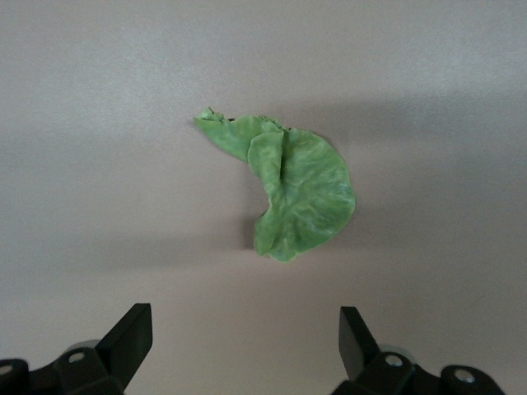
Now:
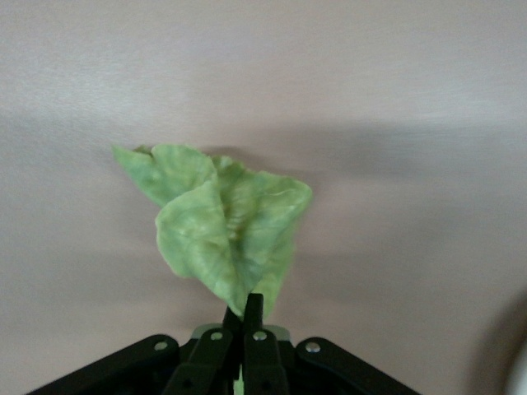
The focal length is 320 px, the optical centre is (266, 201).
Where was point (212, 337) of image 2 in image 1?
on the gripper
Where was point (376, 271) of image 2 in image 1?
[467, 186]
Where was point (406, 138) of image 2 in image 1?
[491, 75]
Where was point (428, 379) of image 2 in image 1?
[511, 274]
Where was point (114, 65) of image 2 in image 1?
[267, 42]
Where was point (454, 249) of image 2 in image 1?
out of view
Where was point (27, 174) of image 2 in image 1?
[204, 132]
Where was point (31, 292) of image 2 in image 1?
[206, 223]
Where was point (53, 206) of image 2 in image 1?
[222, 155]
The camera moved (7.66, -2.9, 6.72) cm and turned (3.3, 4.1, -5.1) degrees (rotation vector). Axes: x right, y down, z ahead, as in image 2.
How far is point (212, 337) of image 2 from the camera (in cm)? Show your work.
In image 1: it moves with the camera, so can't triangulate
Depth by eye ≈ 11.8 cm
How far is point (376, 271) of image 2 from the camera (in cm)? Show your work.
In image 1: (467, 186)
Lens distortion: small
Without the rotation = (467, 186) rotated by (-3.3, -4.1, 5.1) degrees = (436, 221)
Shift in x = 436 - 376 = 60 px
Pixels from centre = 436 - 266 = 170 px
Depth = (focal length * move right - pixels from centre * move ahead) / shift = (320 * 7.66 - 170 * 6.72) / 60 = (2451.2 - 1142.4) / 60 = 1308.8 / 60 = 21.8 cm
